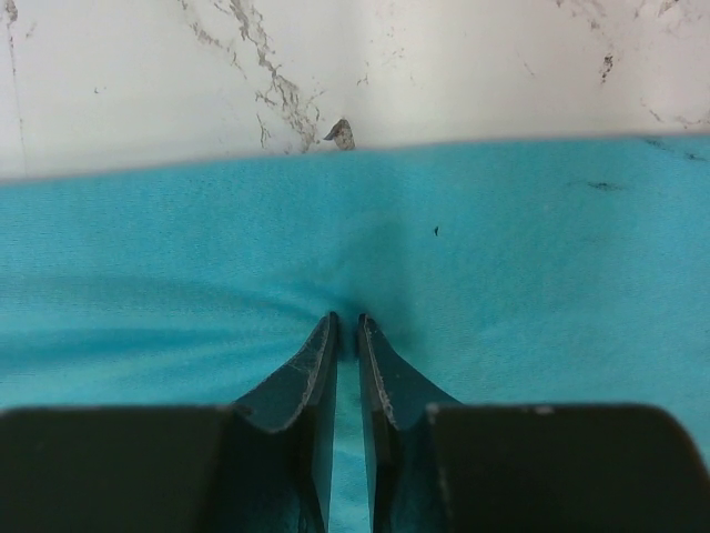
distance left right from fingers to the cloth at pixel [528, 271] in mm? right 64
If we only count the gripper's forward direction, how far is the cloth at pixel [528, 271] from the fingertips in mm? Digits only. 16
